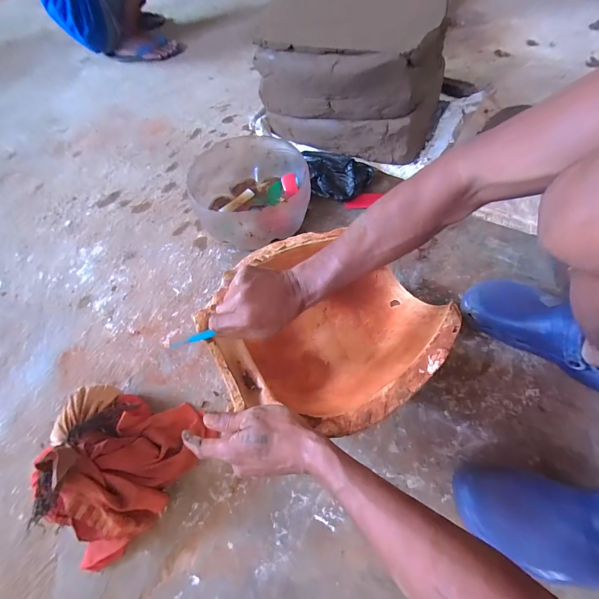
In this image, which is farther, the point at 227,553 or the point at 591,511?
the point at 227,553

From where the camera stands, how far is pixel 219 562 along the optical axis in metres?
0.422

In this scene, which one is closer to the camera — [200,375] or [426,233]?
[426,233]

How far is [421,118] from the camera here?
0.738m

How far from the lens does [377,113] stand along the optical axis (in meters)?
0.676

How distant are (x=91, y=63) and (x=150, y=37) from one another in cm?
25.1

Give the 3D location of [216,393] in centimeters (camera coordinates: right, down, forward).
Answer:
(-14.4, 16.4, 52.6)

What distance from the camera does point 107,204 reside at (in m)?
0.769

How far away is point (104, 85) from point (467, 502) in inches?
57.28

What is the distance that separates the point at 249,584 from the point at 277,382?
0.857ft

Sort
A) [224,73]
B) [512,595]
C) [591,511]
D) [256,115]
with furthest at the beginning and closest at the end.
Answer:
[224,73] > [256,115] > [591,511] > [512,595]

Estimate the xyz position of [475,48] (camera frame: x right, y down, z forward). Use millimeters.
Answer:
(606, -864, 1043)

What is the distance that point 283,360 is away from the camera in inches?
20.06

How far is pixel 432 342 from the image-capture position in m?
0.411

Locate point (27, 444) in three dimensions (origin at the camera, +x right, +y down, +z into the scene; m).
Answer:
(-0.451, 0.240, 0.502)

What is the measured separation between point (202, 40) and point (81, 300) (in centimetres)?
112.2

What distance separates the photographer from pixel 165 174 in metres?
0.819

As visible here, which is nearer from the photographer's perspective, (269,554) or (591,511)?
(591,511)

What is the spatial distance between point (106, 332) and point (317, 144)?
67.4 centimetres

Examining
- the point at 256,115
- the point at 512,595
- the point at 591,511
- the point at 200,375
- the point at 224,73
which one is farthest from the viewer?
the point at 224,73

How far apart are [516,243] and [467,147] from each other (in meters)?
0.409

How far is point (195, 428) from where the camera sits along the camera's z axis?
0.482 meters

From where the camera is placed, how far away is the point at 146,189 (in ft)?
2.575
